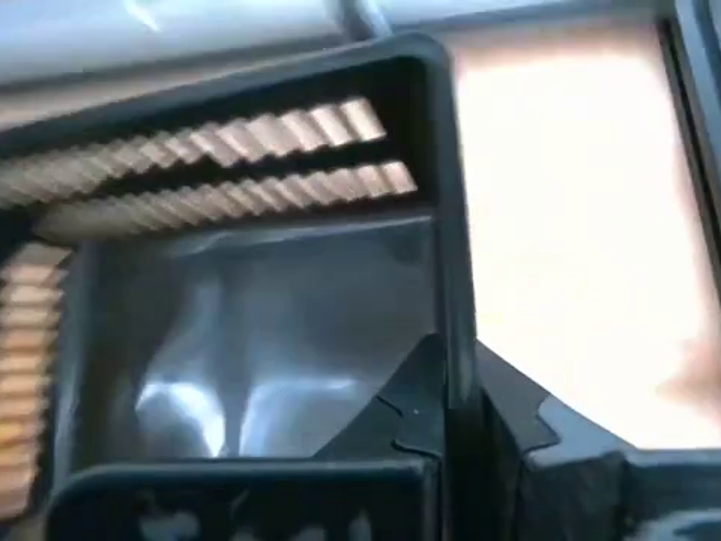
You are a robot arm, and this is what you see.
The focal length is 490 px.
the point at 250,131 distance from lens	12.6 cm.
the point at 134,122 z distance from camera	12.6 cm.
the point at 48,471 camera distance	19.4 cm.
measured depth of the point at 134,254	20.2 cm.
the point at 329,93 z distance from camera	10.9 cm.
range to the point at 514,268	19.4 cm.
